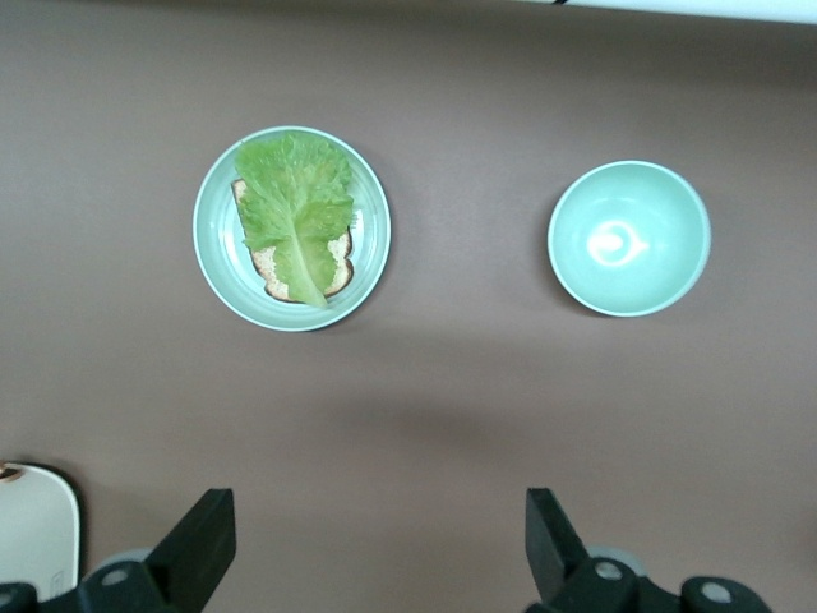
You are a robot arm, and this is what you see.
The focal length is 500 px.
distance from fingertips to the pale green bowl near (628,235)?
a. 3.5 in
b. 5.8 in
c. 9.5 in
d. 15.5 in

d. 15.5 in

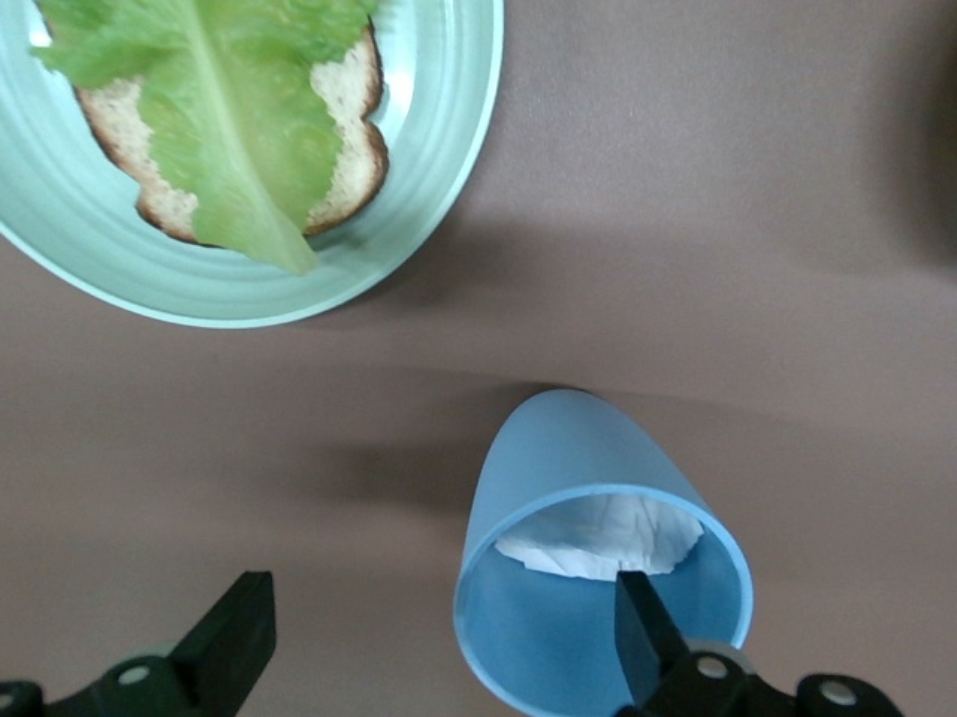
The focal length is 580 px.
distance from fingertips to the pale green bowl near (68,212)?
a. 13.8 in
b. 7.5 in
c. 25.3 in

b. 7.5 in

